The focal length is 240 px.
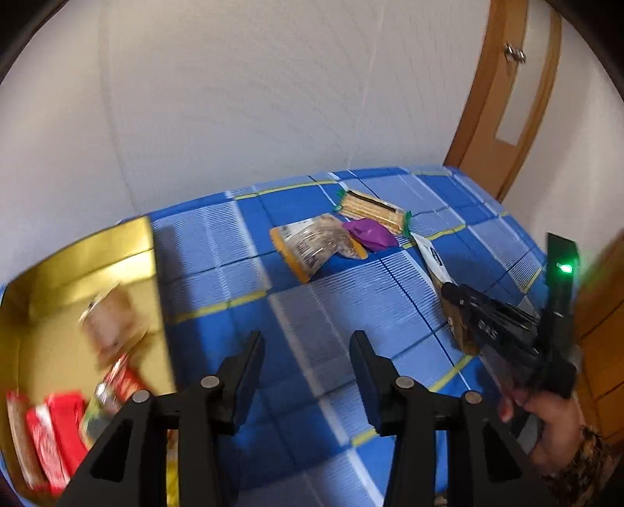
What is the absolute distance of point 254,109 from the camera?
0.28m

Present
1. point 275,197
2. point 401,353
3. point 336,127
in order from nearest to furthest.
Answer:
point 401,353
point 275,197
point 336,127

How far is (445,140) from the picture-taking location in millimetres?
496

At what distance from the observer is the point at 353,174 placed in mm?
388

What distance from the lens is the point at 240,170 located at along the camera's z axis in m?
0.34

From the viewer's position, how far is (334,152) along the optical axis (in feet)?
1.30

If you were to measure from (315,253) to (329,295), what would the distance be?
0.139 feet

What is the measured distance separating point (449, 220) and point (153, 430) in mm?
425

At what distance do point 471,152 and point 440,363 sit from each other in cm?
74.5

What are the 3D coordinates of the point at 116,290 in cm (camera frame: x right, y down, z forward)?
(-19.0, 2.0, 18.0)

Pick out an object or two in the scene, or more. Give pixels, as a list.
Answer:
- gold-lined box (78, 273)

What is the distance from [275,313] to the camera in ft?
0.69

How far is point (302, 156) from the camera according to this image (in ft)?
1.23

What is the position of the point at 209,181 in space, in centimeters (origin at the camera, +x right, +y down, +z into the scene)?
(-15.2, -13.8, 32.9)

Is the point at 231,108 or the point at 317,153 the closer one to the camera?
the point at 231,108

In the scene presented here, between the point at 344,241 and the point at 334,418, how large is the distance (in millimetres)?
164

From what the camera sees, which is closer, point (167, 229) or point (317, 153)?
point (167, 229)

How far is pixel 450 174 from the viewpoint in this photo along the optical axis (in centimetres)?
47.6
